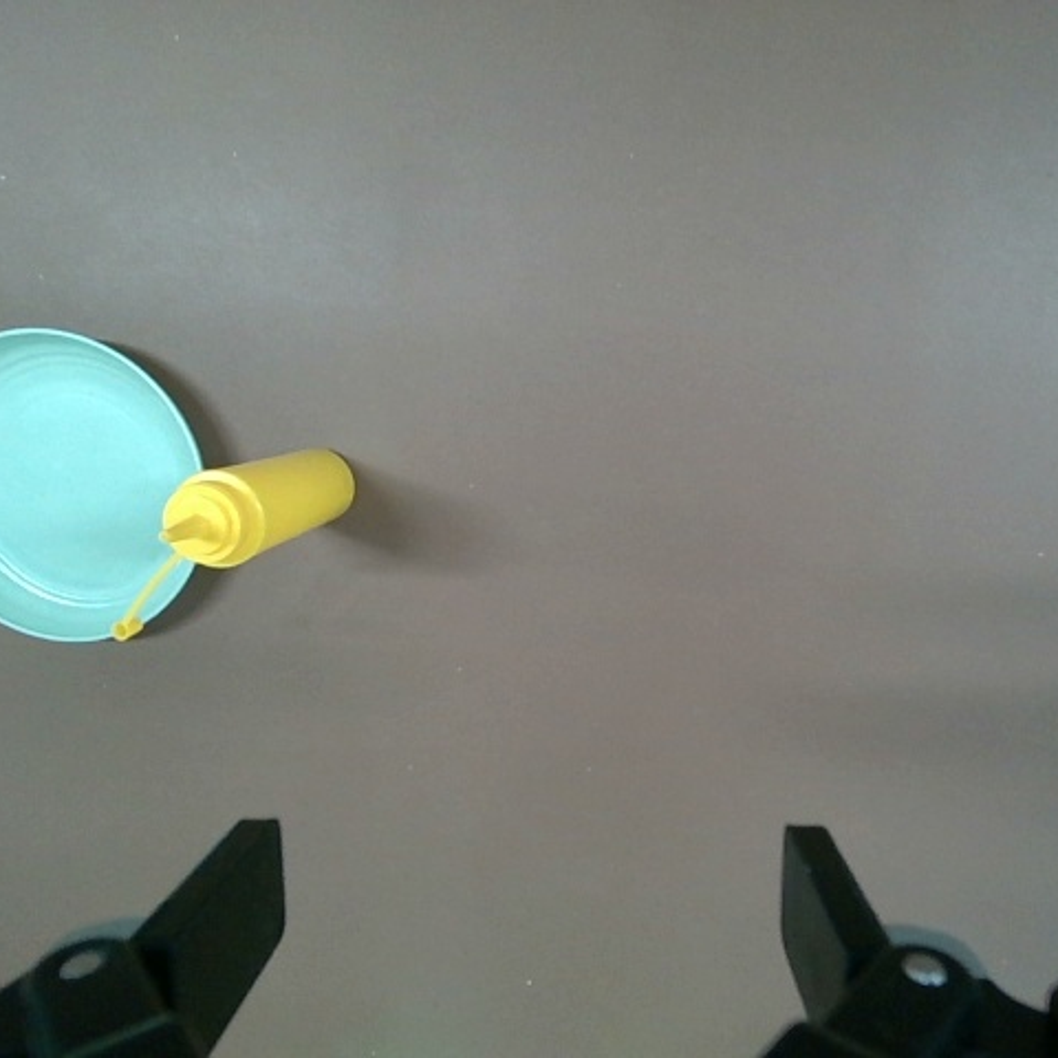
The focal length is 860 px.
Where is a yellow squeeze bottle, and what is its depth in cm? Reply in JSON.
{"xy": [263, 508], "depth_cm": 41.6}
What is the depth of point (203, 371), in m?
0.541
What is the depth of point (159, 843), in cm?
60.9
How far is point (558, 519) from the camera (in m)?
0.537
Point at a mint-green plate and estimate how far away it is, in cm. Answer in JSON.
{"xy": [40, 486], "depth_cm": 56.1}
